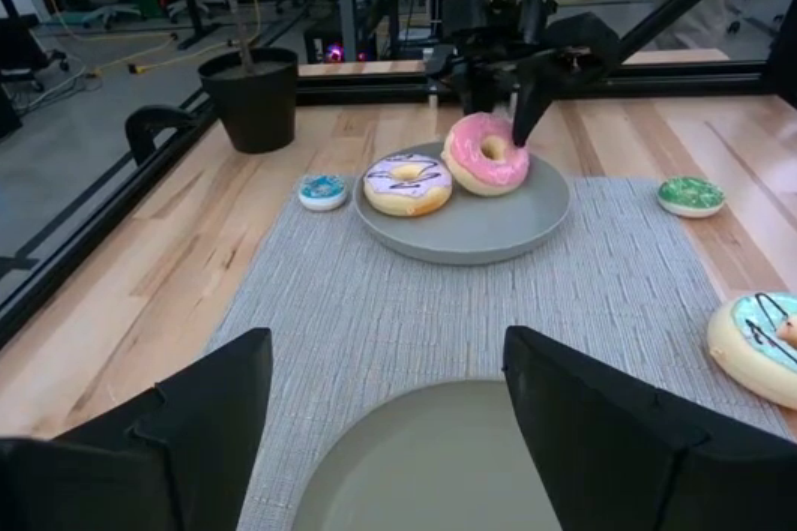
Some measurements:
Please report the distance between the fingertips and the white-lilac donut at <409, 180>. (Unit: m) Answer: 0.361 m.
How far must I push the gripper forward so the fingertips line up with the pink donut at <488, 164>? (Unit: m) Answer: 0.361 m.
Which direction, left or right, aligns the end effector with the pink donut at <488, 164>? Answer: Right.
